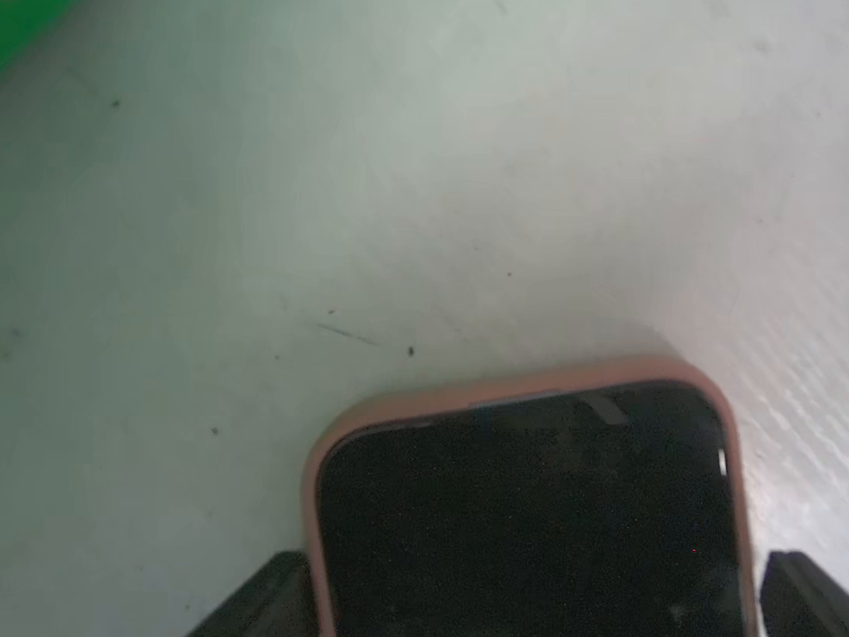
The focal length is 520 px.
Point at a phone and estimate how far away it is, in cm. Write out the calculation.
Location: (531, 548)
Edge pixels: (311, 563), (746, 525)
Apparent size = √((746 - 311)² + (563 - 525)²) = 437 px
True size ≈ 7.7 cm
Depth = focal length · true size / apparent size = 520 · 7.7 / 437 = 9.2 cm
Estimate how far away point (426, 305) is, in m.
0.099
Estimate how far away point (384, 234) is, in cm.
9.8
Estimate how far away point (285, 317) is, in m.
0.098
